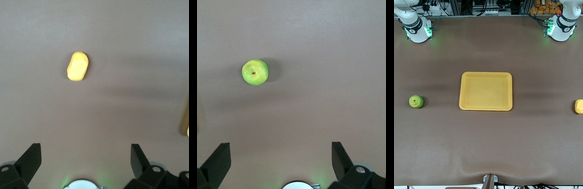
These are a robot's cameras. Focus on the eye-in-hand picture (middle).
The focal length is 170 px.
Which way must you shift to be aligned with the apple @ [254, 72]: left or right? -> left
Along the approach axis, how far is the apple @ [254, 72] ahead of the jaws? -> I'd say 36.0 centimetres.
